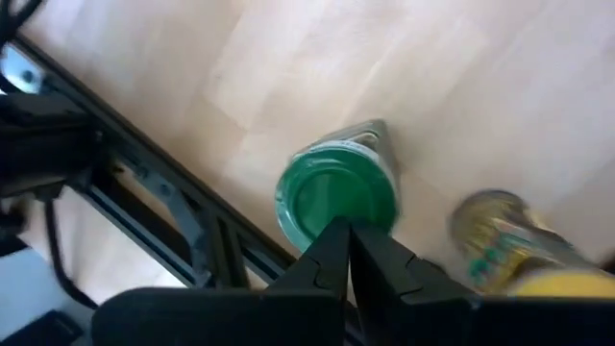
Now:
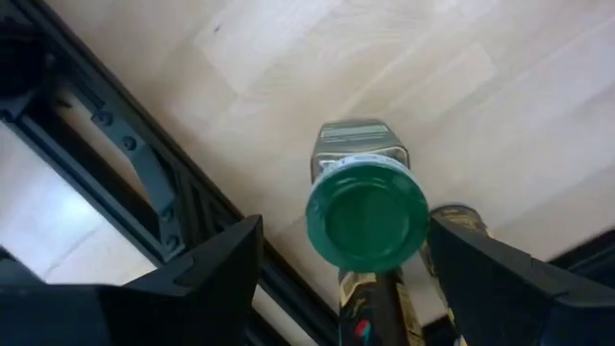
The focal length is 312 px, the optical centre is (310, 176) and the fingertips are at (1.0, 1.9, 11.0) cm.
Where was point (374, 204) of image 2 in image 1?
[335, 187]
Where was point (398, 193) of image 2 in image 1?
[357, 173]
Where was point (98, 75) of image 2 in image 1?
[134, 139]
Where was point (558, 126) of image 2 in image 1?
[585, 74]
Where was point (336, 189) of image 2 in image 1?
[297, 179]
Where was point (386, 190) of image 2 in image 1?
[345, 172]
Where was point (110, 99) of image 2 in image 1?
[144, 155]
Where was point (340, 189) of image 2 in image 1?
[301, 178]
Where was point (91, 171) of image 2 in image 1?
[141, 221]
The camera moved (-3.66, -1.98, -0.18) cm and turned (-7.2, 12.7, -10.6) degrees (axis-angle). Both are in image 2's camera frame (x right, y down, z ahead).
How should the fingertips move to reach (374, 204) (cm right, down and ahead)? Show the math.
In image 1: (335, 187)
Lens distortion: small
With the camera's turn undone = (335, 187) rotated by (7.2, -12.7, 10.6) degrees = (267, 146)
Parallax in x = 267 − 374 = -107 px
Pixels from centre = 267 − 310 = -43 px
Depth = (focal length × move right − pixels from centre × move ahead) ÷ parallax = (312 × (-3.66) − (-43) × (-0.18)) ÷ (-107) = (-1141.92 − 7.74) ÷ (-107) = -1149.66 ÷ (-107) = 10.7 cm
Right of the camera = (x − centre x) × depth ÷ focal length = (374 − 310) × 10.7 ÷ 312 = 2.2 cm
Down from the camera = (y − centre y) × depth ÷ focal length = (204 − 176) × 10.7 ÷ 312 = 1.0 cm
Offset = (right, down, depth) − fingertips = (2.2, 1.0, 10.7) − (1.0, 1.9, 11.0) = (1.2, -0.9, -0.3) cm
Between the fingers? yes
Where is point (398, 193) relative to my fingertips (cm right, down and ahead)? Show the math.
In image 1: (357, 173)
Lens distortion: small
With the camera's turn undone = (357, 173) rotated by (7.2, -12.7, 10.6) degrees = (291, 136)
Parallax in x = 291 − 398 = -107 px
Pixels from centre = 291 − 310 = -19 px
Depth = (focal length × move right − pixels from centre × move ahead) ÷ parallax = (312 × (-3.66) − (-19) × (-0.18)) ÷ (-107) = (-1141.92 − 3.42) ÷ (-107) = -1145.34 ÷ (-107) = 10.7 cm
Right of the camera = (x − centre x) × depth ÷ focal length = (398 − 310) × 10.7 ÷ 312 = 3.0 cm
Down from the camera = (y − centre y) × depth ÷ focal length = (193 − 176) × 10.7 ÷ 312 = 0.6 cm
Offset = (right, down, depth) − fingertips = (3.0, 0.6, 10.7) − (1.0, 1.9, 11.0) = (2.0, -1.3, -0.3) cm
Between the fingers? maybe
